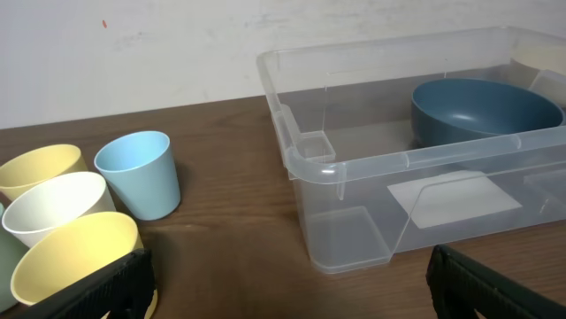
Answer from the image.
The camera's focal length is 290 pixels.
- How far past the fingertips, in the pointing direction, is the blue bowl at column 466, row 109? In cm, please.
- 34.3 centimeters
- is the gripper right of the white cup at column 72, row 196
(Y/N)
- Y
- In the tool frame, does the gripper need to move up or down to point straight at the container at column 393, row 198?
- Down
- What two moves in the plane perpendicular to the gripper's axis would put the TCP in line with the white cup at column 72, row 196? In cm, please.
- Left: 21.2 centimeters; down: 8.5 centimeters
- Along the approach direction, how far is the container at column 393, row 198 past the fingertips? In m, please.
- 0.106 meters
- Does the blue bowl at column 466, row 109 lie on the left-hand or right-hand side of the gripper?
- Right
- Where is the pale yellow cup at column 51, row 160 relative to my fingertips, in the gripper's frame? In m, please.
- Left: 0.263 meters; down: 0.070 meters; forward: 0.216 meters
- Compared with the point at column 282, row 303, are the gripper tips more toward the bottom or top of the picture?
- Top
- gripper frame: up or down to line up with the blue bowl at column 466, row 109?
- Down
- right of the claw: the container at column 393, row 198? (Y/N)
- Y
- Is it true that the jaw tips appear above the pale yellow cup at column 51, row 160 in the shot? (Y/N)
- N
